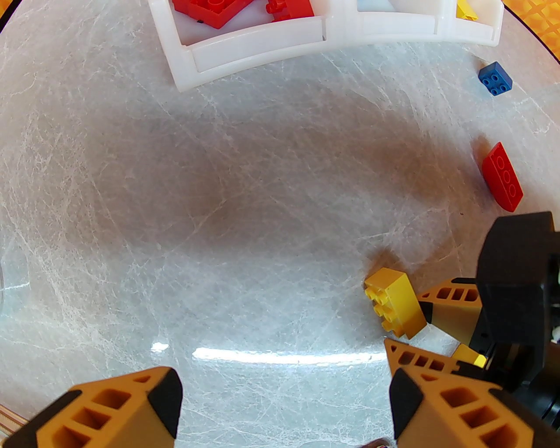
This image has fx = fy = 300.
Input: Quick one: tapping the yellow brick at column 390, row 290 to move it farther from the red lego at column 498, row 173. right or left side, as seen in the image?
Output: right
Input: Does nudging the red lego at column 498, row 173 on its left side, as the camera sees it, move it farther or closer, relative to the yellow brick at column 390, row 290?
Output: farther
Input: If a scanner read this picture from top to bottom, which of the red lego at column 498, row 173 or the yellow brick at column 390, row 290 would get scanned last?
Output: the yellow brick
